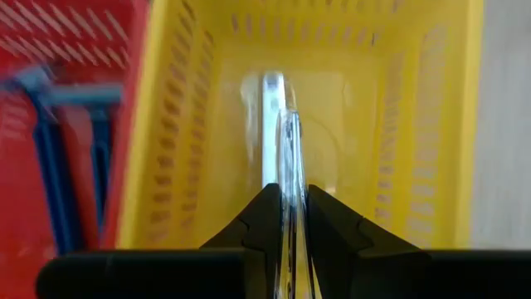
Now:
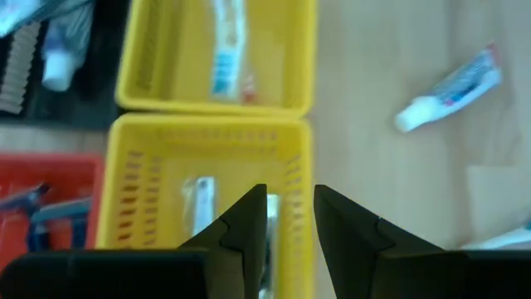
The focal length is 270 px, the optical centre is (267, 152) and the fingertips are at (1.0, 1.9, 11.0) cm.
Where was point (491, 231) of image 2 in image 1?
out of view
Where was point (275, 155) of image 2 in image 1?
[373, 50]
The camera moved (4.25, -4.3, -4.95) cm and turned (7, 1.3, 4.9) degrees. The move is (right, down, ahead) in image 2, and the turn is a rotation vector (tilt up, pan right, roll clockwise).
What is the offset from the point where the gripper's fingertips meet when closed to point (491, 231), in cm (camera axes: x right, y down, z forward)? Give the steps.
Same point in image 1: out of view, so can't triangulate
Depth by eye: about 20.0 cm
Right of the camera: about 16.8 cm
Down from the camera: about 6.0 cm
Offset = (right, down, depth) - fingertips = (16.8, 6.0, 20.0) - (1.0, 1.9, 11.0) = (15.8, 4.1, 9.0) cm
Between the fingers? no
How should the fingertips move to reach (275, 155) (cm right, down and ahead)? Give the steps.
Same point in image 1: (373, 50)
Lens distortion: small
With the camera's turn undone = (373, 50) rotated by (-7, -1.3, -4.9) degrees = (355, 79)
Shift in x = 355 - 275 = 80 px
Pixels from centre = 355 - 267 = 88 px
Depth = (focal length * move right - pixels from centre * move ahead) / shift = (270 * 4.25 - 88 * (-4.95)) / 80 = (1147.5 - (-435.6)) / 80 = 1583.1 / 80 = 19.8 cm
Right of the camera = (x - centre x) * depth / focal length = (275 - 267) * 19.8 / 270 = 0.6 cm
Down from the camera = (y - centre y) * depth / focal length = (155 - 152) * 19.8 / 270 = 0.2 cm
Offset = (right, down, depth) - fingertips = (0.6, 0.2, 19.8) - (1.0, 1.9, 11.0) = (-0.4, -1.7, 8.8) cm
Between the fingers? no
